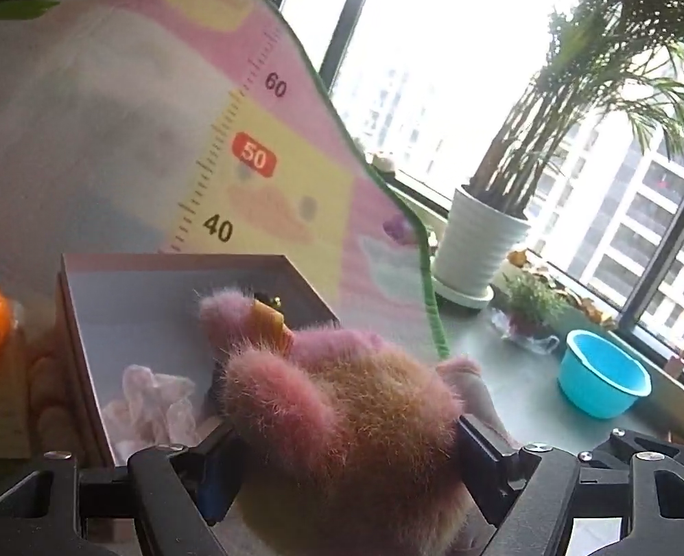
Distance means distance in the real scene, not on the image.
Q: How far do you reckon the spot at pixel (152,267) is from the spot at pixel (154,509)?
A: 33.3 cm
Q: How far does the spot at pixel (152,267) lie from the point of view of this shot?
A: 38.2 cm
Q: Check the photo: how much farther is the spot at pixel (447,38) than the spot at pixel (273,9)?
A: 175.9 cm
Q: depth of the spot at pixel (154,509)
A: 7.4 cm
